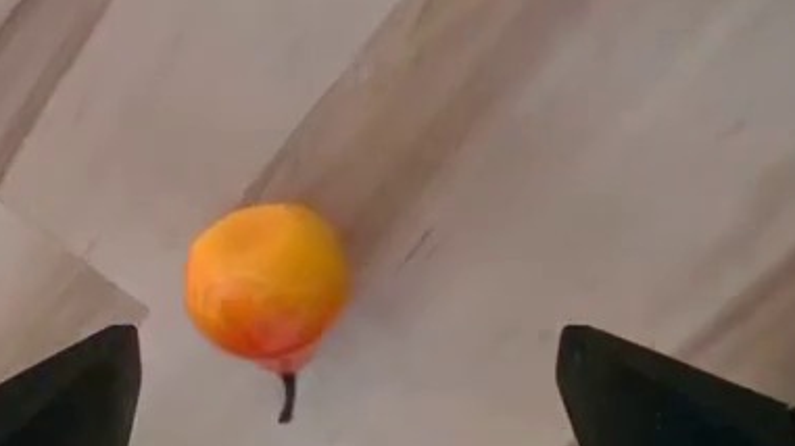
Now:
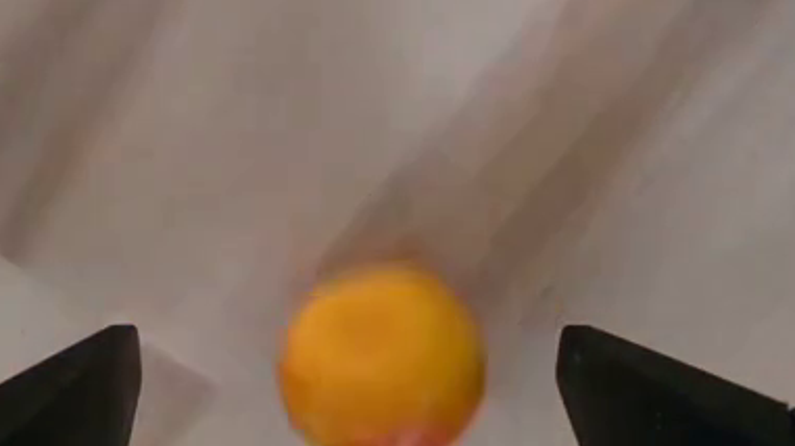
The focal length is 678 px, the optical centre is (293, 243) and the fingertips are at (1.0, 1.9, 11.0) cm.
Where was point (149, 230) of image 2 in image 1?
[101, 170]
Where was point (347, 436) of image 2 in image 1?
[237, 334]
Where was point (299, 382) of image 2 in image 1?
[198, 285]
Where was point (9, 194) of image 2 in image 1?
out of view
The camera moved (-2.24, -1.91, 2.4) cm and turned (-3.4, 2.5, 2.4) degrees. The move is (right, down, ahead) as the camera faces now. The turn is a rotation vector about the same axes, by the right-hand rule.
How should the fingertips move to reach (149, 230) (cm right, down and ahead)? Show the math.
Same point in image 1: (101, 170)
Lens distortion: small
Corrected for the turn = (101, 170) rotated by (3.4, -2.5, -2.4) degrees = (63, 137)
Shift in y = 137 − 230 = -93 px
Pixels from centre = 137 − 243 = -106 px
Depth = (focal length × move down − pixels from centre × move ahead) / shift = (678 × (-1.91) − (-106) × 2.4) / (-93) = (-1294.98 − (-254.4)) / (-93) = -1040.58 / (-93) = 11.2 cm
Right of the camera = (x − centre x) × depth / focal length = (149 − 293) × 11.2 / 678 = -2.4 cm
Down from the camera = (y − centre y) × depth / focal length = (230 − 243) × 11.2 / 678 = -0.2 cm
From the fingertips = (right, down, depth) − fingertips = (-2.4, -0.2, 11.2) − (1.0, 1.9, 11.0) = (-3.4, -2.1, 0.2) cm
Would closing now pinch that exact spot? no
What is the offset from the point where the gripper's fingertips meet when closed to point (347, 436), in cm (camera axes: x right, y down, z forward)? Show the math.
Same point in image 1: (237, 334)
Lens distortion: small
Corrected for the turn = (237, 334) rotated by (3.4, -2.5, -2.4) degrees = (211, 297)
Shift in y = 297 − 436 = -139 px
Pixels from centre = 297 − 243 = 54 px
Depth = (focal length × move down − pixels from centre × move ahead) / shift = (678 × (-1.91) − 54 × 2.4) / (-139) = (-1294.98 − 129.6) / (-139) = -1424.58 / (-139) = 10.2 cm
Right of the camera = (x − centre x) × depth / focal length = (347 − 293) × 10.2 / 678 = 0.8 cm
Down from the camera = (y − centre y) × depth / focal length = (436 − 243) × 10.2 / 678 = 2.9 cm
From the fingertips = (right, down, depth) − fingertips = (0.8, 2.9, 10.2) − (1.0, 1.9, 11.0) = (-0.2, 1.0, -0.8) cm
Would closing now pinch that exact spot? yes
